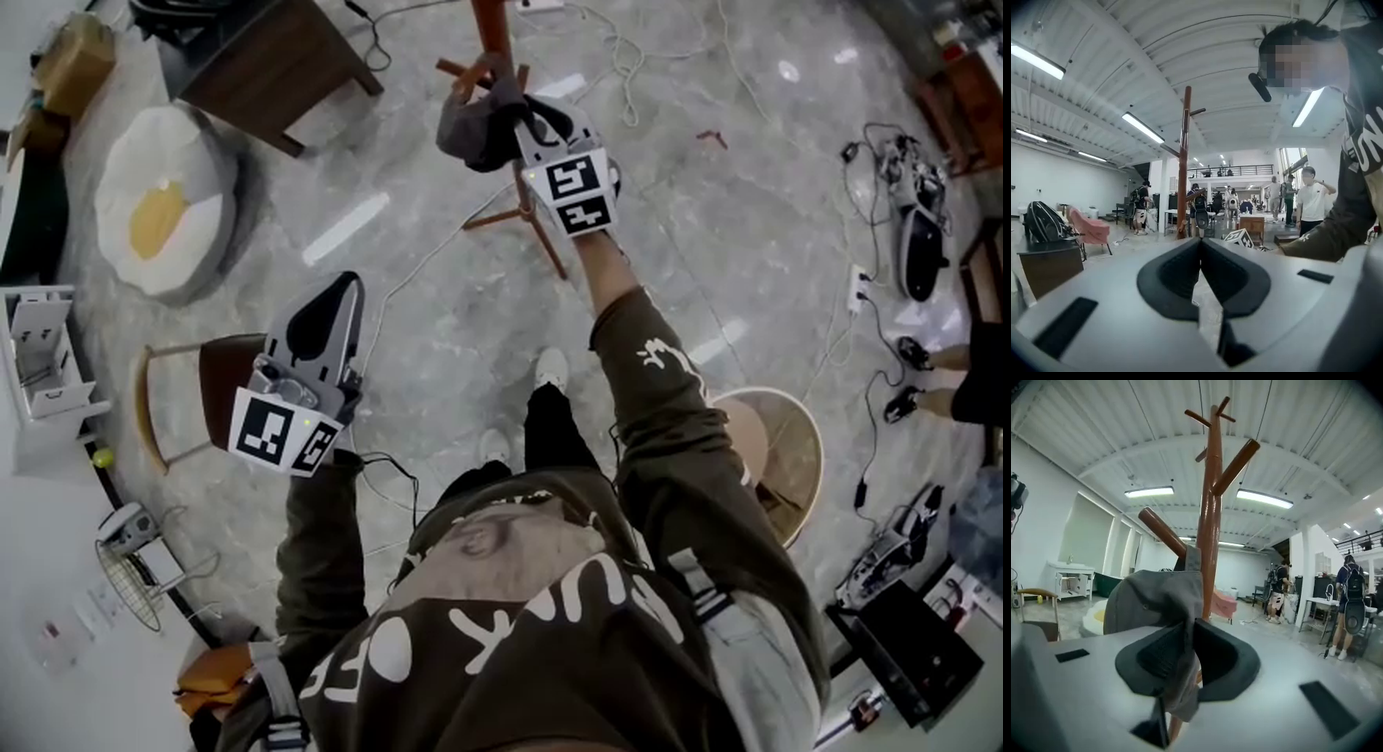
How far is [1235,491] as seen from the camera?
211.5 centimetres

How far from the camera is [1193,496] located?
249.8 cm

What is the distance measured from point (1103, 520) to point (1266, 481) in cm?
441.8

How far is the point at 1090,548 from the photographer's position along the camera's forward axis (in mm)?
2377

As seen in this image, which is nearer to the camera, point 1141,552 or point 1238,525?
point 1238,525

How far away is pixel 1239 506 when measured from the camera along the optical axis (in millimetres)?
2651

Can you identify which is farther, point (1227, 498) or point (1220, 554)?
point (1220, 554)

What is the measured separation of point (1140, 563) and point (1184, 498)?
11.408ft

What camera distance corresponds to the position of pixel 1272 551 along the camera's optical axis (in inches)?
193.63

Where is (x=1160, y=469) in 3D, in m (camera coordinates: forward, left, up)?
(1.660, 0.685, 1.888)

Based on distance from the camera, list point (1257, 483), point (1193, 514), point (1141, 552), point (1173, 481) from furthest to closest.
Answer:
point (1141, 552)
point (1193, 514)
point (1173, 481)
point (1257, 483)

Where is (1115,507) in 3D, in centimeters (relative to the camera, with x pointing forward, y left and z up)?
(281.2, 266.8, 194.6)

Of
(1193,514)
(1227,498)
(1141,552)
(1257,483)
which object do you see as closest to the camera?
(1257,483)

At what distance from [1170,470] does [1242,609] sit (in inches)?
172.84

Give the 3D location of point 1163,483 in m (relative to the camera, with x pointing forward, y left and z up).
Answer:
(2.039, 0.730, 1.870)

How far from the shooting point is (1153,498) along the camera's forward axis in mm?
2591

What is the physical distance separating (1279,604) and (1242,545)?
111.88 inches

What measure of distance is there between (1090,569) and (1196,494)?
314.9 cm

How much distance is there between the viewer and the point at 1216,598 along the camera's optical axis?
2.10m

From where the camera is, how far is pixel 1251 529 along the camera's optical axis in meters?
3.75

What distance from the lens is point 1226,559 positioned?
197.36 inches

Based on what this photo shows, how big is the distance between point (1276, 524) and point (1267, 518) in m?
0.30

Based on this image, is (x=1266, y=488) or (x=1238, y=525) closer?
(x=1266, y=488)
